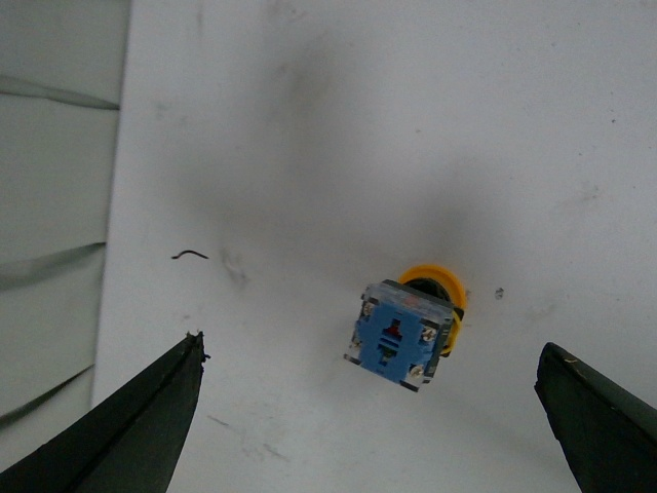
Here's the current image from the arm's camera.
> Nearer to camera: the yellow button @ (402, 335), or the spot at pixel (596, 341)?
yellow button @ (402, 335)
> Which is at a greater distance from the camera, the spot at pixel (554, 112) or the spot at pixel (359, 131)?
spot at pixel (359, 131)
> Any idea how far the spot at pixel (449, 432) is from the yellow button @ (402, 335) in m?
0.111
